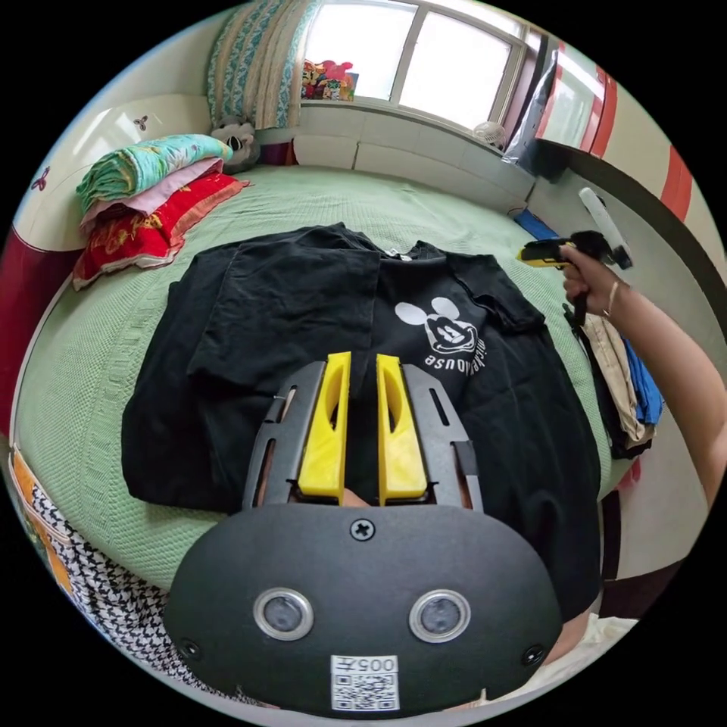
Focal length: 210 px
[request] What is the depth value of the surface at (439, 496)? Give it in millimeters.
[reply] 59 mm, roughly.
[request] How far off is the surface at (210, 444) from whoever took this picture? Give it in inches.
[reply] Approximately 6.5 in.
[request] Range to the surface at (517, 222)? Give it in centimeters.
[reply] It's 118.4 cm away.
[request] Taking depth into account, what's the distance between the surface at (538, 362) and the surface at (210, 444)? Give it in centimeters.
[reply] About 52.1 cm, straight-line.
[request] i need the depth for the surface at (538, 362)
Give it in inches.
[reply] About 13.1 in from the camera.
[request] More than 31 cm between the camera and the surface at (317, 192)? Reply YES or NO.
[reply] YES
